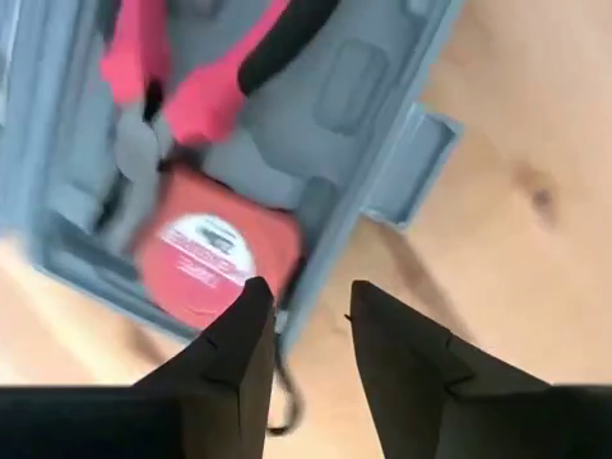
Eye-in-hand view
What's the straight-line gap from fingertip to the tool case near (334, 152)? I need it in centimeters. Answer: Something like 6.6 cm.
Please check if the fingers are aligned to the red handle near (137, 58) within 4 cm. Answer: No.
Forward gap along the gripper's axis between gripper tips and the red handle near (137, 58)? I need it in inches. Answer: Around 2.3 in to go.
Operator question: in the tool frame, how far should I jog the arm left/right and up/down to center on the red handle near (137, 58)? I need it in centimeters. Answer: Shift 6.0 cm to the left and 6.4 cm up.
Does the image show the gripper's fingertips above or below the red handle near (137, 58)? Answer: The gripper's fingertips appear below the red handle near (137, 58) in the image.
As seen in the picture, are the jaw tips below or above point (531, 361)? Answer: In the picture, the jaw tips are above point (531, 361).
